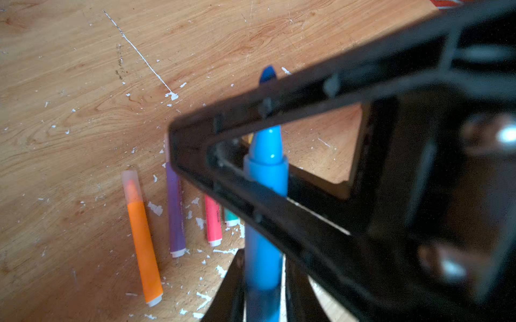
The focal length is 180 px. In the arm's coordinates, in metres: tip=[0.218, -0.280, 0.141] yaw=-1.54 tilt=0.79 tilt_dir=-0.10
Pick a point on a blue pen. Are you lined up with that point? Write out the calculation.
Blue pen: pixel (260, 253)
Where the gripper would land if lowered straight down: (261, 259)
Offset right in the picture ~ -0.004 m
Offset up in the picture ~ 0.007 m
Picture right, in the arm's axes = (cos(yaw), sin(yaw)) = (cos(-1.54), sin(-1.54)) = (0.031, -1.000)
Picture up, in the arm's axes = (-sin(yaw), cos(yaw)) = (1.000, 0.031)
Move = offset right * picture right + offset up * picture up = -0.004 * (0.031, -1.000) + 0.007 * (1.000, 0.031) = (0.007, 0.004) m
Goal = tip + move = (0.218, -0.280) + (0.007, 0.004) = (0.225, -0.276) m
Distance to move = sqrt(0.007**2 + 0.004**2) = 0.008 m
Lined up (within 0.02 m)? 0.008 < 0.02, so yes
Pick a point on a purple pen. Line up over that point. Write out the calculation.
Purple pen: pixel (176, 223)
Where the gripper would land if lowered straight down: (261, 259)
Offset right in the picture ~ -0.079 m
Offset up in the picture ~ 0.015 m
Picture right, in the arm's axes = (cos(yaw), sin(yaw)) = (cos(-1.54), sin(-1.54)) = (0.031, -1.000)
Picture up, in the arm's axes = (-sin(yaw), cos(yaw)) = (1.000, 0.031)
Move = offset right * picture right + offset up * picture up = -0.079 * (0.031, -1.000) + 0.015 * (1.000, 0.031) = (0.013, 0.079) m
Goal = tip + move = (0.218, -0.280) + (0.013, 0.079) = (0.231, -0.201) m
Distance to move = sqrt(0.013**2 + 0.079**2) = 0.080 m
Already lined up (within 0.02 m)? 0.080 >= 0.02, so no
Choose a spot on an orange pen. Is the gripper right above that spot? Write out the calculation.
Orange pen: pixel (149, 273)
Where the gripper would land if lowered straight down: (261, 259)
Offset right in the picture ~ -0.099 m
Offset up in the picture ~ -0.030 m
Picture right, in the arm's axes = (cos(yaw), sin(yaw)) = (cos(-1.54), sin(-1.54)) = (0.031, -1.000)
Picture up, in the arm's axes = (-sin(yaw), cos(yaw)) = (1.000, 0.031)
Move = offset right * picture right + offset up * picture up = -0.099 * (0.031, -1.000) + (-0.030) * (1.000, 0.031) = (-0.033, 0.098) m
Goal = tip + move = (0.218, -0.280) + (-0.033, 0.098) = (0.185, -0.182) m
Distance to move = sqrt((-0.033)**2 + 0.098**2) = 0.103 m
Lined up (within 0.02 m)? 0.103 >= 0.02, so no
